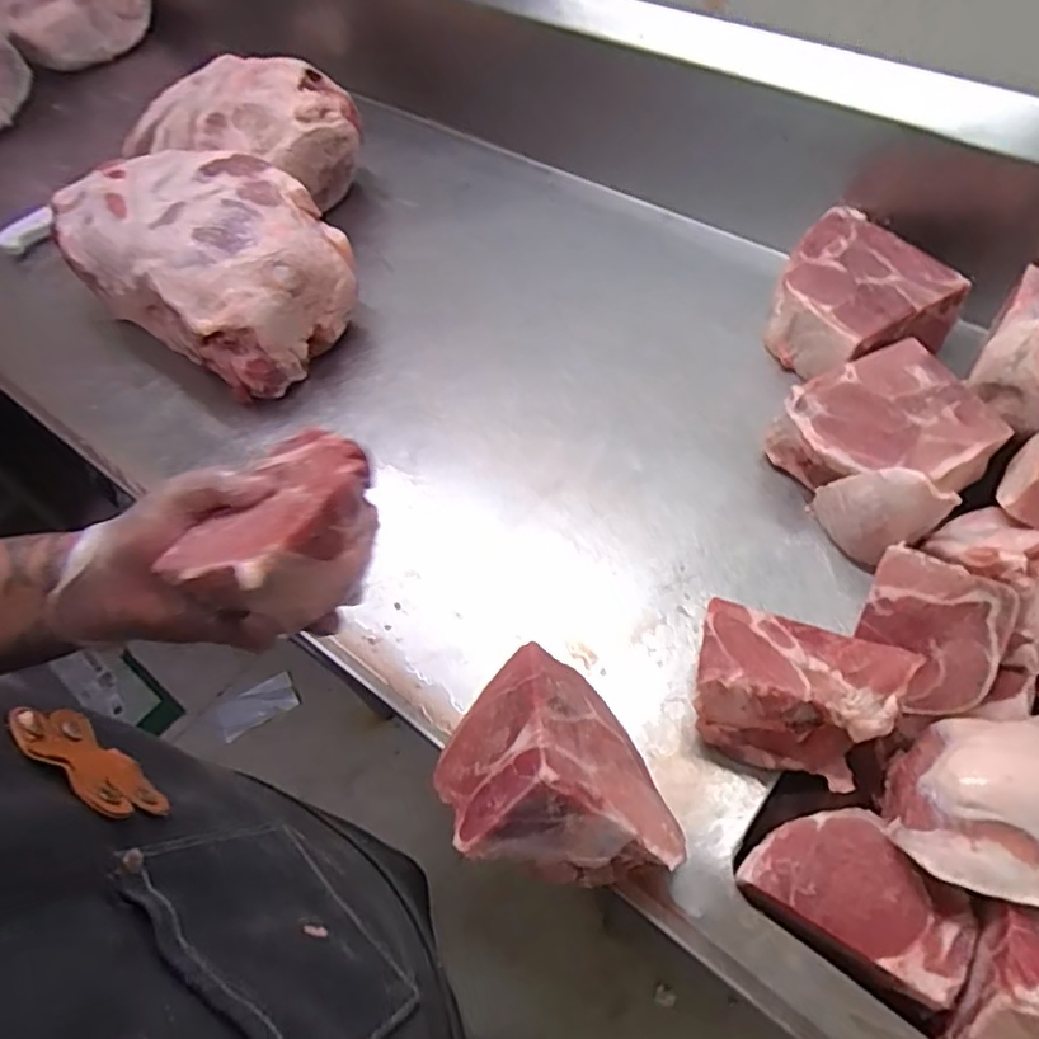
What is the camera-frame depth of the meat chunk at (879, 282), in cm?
71.6
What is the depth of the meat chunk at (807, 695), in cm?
51.2
